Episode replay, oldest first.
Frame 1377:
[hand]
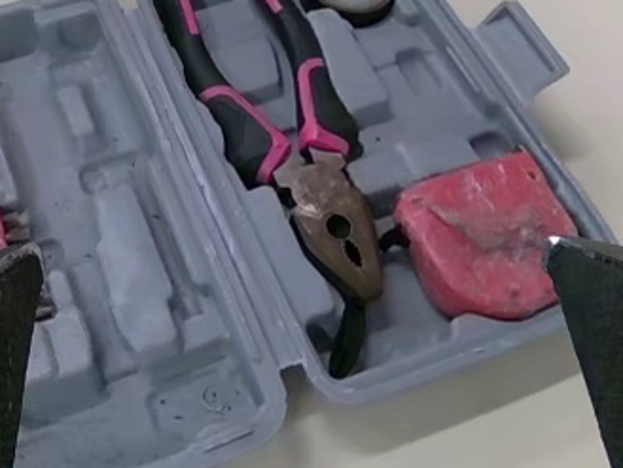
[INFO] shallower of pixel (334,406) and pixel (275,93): pixel (334,406)
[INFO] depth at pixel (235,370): 23.9 centimeters
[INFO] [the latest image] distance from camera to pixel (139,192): 26.7 centimeters
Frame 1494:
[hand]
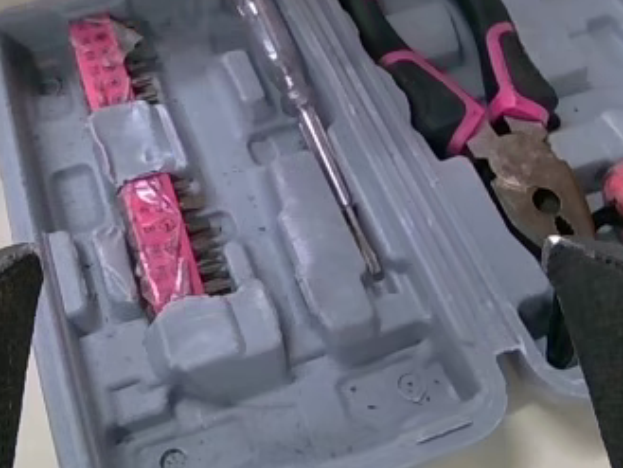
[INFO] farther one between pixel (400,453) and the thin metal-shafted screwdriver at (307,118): the thin metal-shafted screwdriver at (307,118)
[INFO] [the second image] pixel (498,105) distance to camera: 25.9 centimeters
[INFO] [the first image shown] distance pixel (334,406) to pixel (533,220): 9.4 centimeters
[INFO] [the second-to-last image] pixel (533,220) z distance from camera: 26.6 centimeters
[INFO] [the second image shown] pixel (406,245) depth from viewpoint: 23.2 centimeters
